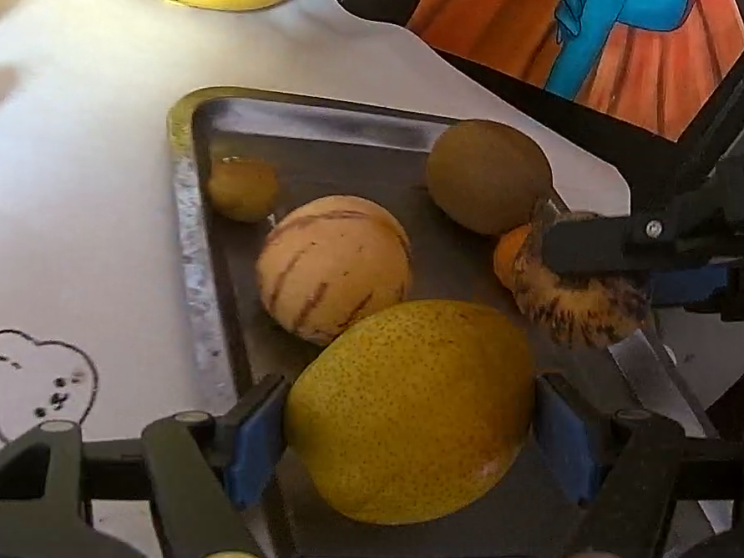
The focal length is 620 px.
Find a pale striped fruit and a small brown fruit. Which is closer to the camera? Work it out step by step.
Pale striped fruit: pixel (334, 277), depth ≈ 18.9 cm
Small brown fruit: pixel (242, 188), depth ≈ 23.2 cm
Compare the depths: 18.9 < 23.2
Closer to the camera: pale striped fruit
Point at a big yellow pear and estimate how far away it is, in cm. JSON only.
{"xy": [412, 407], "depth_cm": 12.5}
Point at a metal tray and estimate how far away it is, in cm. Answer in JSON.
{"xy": [194, 261], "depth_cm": 20.3}
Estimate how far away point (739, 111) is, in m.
1.064
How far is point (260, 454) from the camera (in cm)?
11.5
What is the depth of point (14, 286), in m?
0.169
